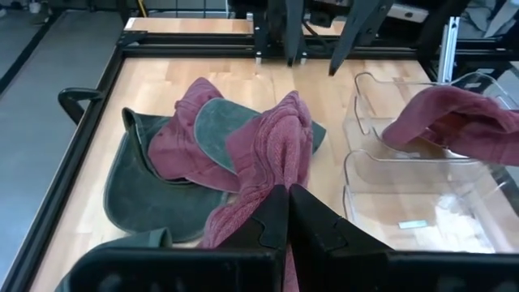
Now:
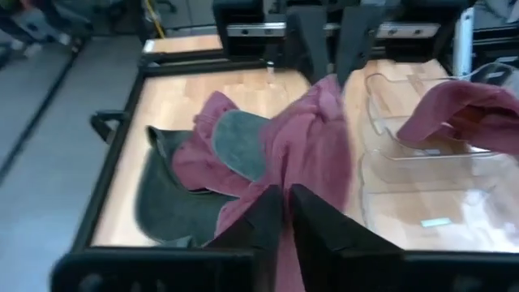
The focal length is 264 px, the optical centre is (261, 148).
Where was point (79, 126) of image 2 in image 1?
[47, 103]
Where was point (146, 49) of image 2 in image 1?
[127, 27]
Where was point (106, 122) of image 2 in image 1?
[78, 101]
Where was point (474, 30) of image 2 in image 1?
[458, 40]
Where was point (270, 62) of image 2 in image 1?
[258, 53]
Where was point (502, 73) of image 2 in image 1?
[479, 84]
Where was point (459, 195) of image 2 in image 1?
[435, 198]
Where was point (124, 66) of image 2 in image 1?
[101, 42]
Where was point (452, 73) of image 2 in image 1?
[435, 79]
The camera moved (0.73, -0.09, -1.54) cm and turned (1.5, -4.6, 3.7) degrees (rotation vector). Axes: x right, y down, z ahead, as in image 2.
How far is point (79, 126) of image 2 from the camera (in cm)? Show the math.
Match in image 1: (47, 103)
Lens distortion: small
Without the rotation = (47, 103) rotated by (-1.5, 4.6, -3.7) degrees = (79, 125)
Shift in y = 125 − 126 = -1 px, too small to triangulate
Depth by eye ≈ 173.9 cm
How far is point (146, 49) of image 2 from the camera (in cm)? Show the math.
Match in image 1: (127, 27)
Lens distortion: small
Without the rotation = (127, 27) rotated by (-1.5, 4.6, -3.7) degrees = (147, 47)
Shift in y = 47 − 49 = -2 px, too small to triangulate
Depth by eye ≈ 71.5 cm
